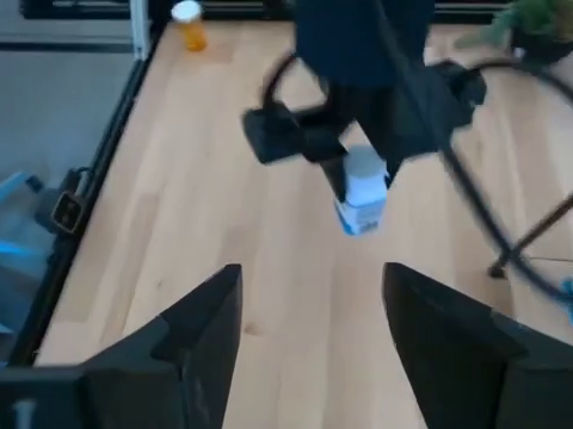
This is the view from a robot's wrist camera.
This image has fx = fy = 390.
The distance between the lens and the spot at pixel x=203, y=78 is 0.636 meters.
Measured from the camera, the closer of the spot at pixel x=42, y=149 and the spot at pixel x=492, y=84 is the spot at pixel x=492, y=84.
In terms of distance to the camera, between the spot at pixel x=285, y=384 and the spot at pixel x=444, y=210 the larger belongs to the spot at pixel x=444, y=210.
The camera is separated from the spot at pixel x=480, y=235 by 0.475 meters.
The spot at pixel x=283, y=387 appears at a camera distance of 0.409 meters.
